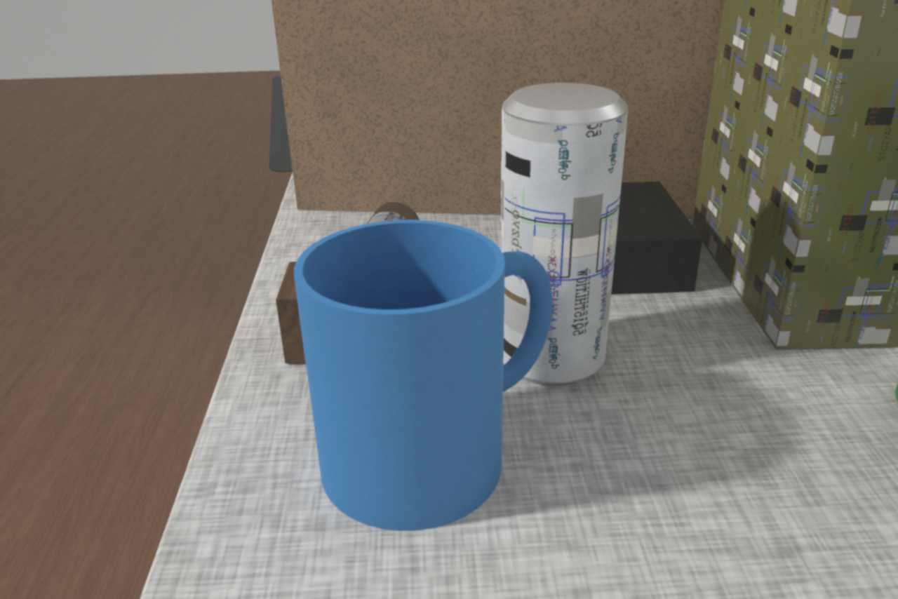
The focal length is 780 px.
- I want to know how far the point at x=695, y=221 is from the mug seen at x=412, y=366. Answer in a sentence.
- The distance is about 327 mm.
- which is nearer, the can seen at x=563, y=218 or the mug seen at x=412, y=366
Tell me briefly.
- The mug, I think.
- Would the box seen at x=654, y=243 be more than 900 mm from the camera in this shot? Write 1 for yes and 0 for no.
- 0
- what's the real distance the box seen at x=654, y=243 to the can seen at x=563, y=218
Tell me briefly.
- 127 mm or so.
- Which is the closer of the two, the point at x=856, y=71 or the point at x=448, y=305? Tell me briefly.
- Closer: the point at x=448, y=305
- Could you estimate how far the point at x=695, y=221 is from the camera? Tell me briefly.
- 525 mm or so.
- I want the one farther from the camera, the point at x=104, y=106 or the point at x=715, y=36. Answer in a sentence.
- I'd go with the point at x=104, y=106.
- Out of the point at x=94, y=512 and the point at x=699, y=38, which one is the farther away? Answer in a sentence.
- The point at x=94, y=512 is the more distant one.
